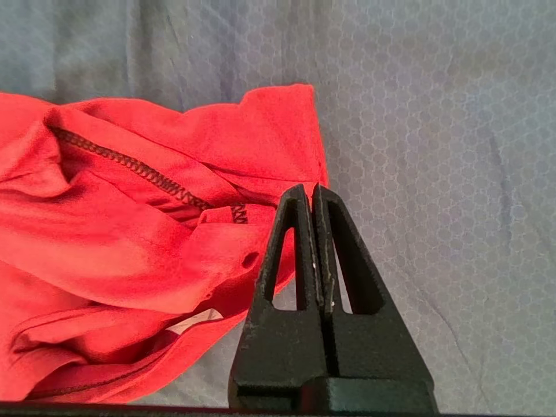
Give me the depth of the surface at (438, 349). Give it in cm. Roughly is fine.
About 22cm.
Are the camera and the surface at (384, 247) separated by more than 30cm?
No.
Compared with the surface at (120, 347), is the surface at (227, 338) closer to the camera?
No.
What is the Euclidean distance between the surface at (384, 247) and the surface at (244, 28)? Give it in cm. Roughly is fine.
About 14cm.
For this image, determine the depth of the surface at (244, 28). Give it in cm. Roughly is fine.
About 20cm.
